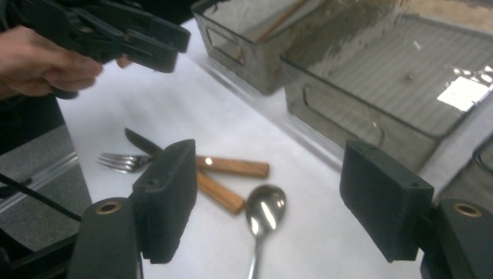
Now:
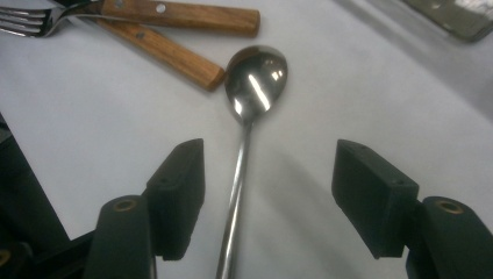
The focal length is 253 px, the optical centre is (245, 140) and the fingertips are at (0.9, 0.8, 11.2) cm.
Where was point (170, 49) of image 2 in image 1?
[212, 186]
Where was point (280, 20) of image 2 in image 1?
[281, 168]
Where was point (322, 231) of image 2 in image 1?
out of view
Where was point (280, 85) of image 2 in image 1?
[282, 211]
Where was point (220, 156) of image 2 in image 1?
[240, 261]
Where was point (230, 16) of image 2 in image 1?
[250, 167]
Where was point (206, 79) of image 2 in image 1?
[233, 207]
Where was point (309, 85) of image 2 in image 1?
[301, 211]
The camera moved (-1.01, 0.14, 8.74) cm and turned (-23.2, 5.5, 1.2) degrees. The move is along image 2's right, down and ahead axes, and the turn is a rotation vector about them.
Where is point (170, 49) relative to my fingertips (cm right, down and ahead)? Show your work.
In image 1: (212, 186)
Lens distortion: small
Corrected for the turn = (212, 186) rotated by (23.2, -5.5, -1.2) degrees = (186, 83)
Shift in y = 83 - 49 = 34 px
Pixels from centre = 83 - 140 = -57 px
Depth = (focal length × move down - pixels from centre × move ahead) / shift = (253 × 0.14 - (-57) × 8.74) / 34 = (35.42 - (-498.18)) / 34 = 533.6 / 34 = 15.7 cm
Right of the camera = (x - centre x) × depth / focal length = (170 - 245) × 15.7 / 253 = -4.7 cm
Down from the camera = (y - centre y) × depth / focal length = (49 - 140) × 15.7 / 253 = -5.6 cm
Offset = (right, down, depth) - fingertips = (-4.7, -5.6, 15.7) - (0.9, 0.8, 11.2) = (-5.6, -6.4, 4.5) cm
Between the fingers? no
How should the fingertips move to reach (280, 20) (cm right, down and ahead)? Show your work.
In image 1: (281, 168)
Lens distortion: small
Corrected for the turn = (281, 168) rotated by (23.2, -5.5, -1.2) degrees = (257, 63)
Shift in y = 63 - 20 = 43 px
Pixels from centre = 63 - 140 = -77 px
Depth = (focal length × move down - pixels from centre × move ahead) / shift = (253 × 0.14 - (-77) × 8.74) / 43 = (35.42 - (-672.98)) / 43 = 708.4 / 43 = 16.5 cm
Right of the camera = (x - centre x) × depth / focal length = (280 - 245) × 16.5 / 253 = 2.3 cm
Down from the camera = (y - centre y) × depth / focal length = (20 - 140) × 16.5 / 253 = -7.8 cm
Offset = (right, down, depth) - fingertips = (2.3, -7.8, 16.5) - (0.9, 0.8, 11.2) = (1.4, -8.6, 5.3) cm
Between the fingers? no
